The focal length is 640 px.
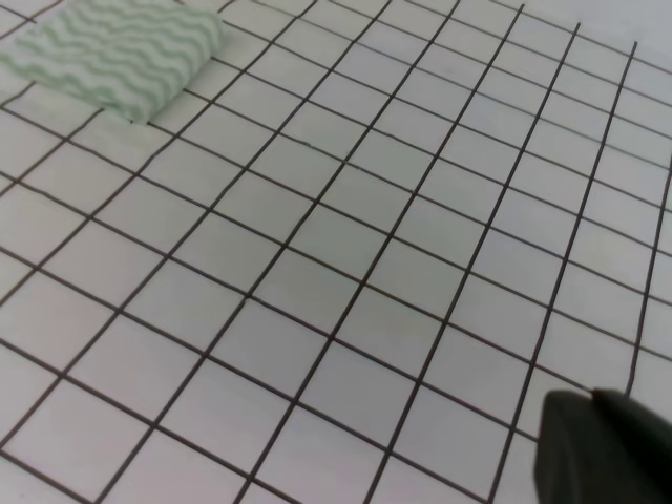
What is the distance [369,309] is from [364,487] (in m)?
0.093

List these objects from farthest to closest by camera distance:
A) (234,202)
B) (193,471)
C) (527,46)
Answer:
(527,46)
(234,202)
(193,471)

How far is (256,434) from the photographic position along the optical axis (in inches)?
11.23

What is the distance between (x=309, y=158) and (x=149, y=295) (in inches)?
5.22

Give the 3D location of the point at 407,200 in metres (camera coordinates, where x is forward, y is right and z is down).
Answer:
(0.378, 0.049, -0.042)

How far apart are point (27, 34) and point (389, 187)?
0.237 metres

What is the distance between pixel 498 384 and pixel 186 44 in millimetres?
273

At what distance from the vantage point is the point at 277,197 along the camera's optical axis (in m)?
0.367

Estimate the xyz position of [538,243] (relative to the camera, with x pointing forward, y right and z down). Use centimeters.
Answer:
(37.6, 12.5, -1.6)

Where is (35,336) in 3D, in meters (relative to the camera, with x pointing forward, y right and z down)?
(0.288, -0.129, 0.030)

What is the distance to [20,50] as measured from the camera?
1.252 ft

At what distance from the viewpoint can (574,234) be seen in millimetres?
385

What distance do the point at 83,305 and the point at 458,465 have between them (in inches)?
7.46

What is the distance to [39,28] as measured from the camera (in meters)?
0.393

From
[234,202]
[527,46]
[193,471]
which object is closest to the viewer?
[193,471]

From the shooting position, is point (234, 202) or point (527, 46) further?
point (527, 46)

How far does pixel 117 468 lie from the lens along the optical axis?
26.6 cm

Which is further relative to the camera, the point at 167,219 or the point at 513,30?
the point at 513,30

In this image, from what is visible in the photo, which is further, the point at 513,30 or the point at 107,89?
the point at 513,30

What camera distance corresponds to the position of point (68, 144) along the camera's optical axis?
1.158 ft

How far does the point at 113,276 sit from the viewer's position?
31.4 cm

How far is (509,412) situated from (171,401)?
162 millimetres

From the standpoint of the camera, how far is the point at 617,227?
15.54 inches
